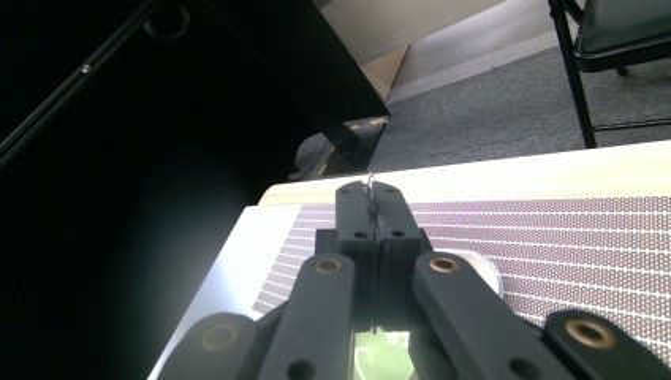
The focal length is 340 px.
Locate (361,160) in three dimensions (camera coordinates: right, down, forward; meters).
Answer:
(0.131, -0.135, 1.626)

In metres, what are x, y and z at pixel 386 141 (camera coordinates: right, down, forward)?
(0.247, -0.222, 1.604)

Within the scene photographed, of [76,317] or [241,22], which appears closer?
[76,317]

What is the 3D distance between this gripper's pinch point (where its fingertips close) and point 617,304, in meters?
0.180

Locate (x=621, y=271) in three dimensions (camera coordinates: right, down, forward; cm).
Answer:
(16.9, 4.8, 20.0)

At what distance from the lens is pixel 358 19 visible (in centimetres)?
149.3

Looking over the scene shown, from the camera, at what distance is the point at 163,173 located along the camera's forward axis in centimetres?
123.1

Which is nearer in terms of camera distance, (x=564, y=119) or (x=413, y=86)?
(x=564, y=119)

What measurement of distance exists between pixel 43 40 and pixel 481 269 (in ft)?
4.351

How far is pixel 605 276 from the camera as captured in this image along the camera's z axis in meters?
0.204

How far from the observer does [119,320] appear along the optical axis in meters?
1.094

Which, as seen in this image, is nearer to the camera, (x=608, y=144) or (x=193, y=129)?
(x=608, y=144)

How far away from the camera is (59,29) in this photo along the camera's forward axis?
3.389 feet

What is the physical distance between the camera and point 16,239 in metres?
0.934

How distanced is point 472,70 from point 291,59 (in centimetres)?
77.8

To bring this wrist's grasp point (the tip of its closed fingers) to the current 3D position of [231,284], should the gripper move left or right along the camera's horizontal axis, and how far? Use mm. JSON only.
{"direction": "left", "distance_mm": 153}

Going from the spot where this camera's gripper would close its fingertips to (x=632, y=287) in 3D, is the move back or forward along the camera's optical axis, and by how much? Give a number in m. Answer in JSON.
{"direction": "forward", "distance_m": 0.080}

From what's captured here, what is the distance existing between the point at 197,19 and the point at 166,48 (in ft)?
0.623

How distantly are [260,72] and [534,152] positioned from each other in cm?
109.4

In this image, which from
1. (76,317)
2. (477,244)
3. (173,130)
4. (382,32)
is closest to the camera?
(477,244)

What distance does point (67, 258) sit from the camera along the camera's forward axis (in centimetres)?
101.2

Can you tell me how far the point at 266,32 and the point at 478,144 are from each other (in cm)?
90.4

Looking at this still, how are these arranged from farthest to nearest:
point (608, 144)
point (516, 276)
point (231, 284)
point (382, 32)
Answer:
point (382, 32) > point (608, 144) > point (231, 284) > point (516, 276)

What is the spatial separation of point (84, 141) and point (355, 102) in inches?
39.97

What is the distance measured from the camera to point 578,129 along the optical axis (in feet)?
3.235

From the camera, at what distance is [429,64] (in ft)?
5.727

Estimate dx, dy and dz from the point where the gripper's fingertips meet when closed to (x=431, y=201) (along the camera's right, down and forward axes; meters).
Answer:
(0.086, 0.004, 0.224)
